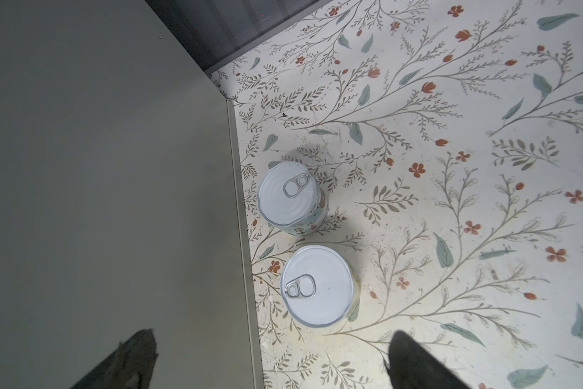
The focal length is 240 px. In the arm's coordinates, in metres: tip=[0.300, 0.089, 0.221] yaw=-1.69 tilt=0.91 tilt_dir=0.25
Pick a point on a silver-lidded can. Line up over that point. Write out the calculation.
Silver-lidded can: pixel (292, 199)
Where the gripper would land: (337, 320)
Offset right in the image ≈ -0.038 m
Offset up in the image ≈ 0.120 m
Image right, in the arm's axes = (cos(yaw), sin(yaw)) = (cos(-1.69), sin(-1.69)) = (-0.119, -0.993)
Image up, in the arm's axes = (-sin(yaw), cos(yaw)) = (0.993, -0.119)
Move = offset right · image right + offset up · image up = -0.038 · (-0.119, -0.993) + 0.120 · (0.993, -0.119) = (0.124, 0.023) m
Target = tip + move = (0.300, 0.089) + (0.124, 0.023) = (0.424, 0.112) m
Distance to move = √(0.124² + 0.023²) = 0.126 m
Already lined up (within 0.02 m)? 0.126 ≥ 0.02, so no
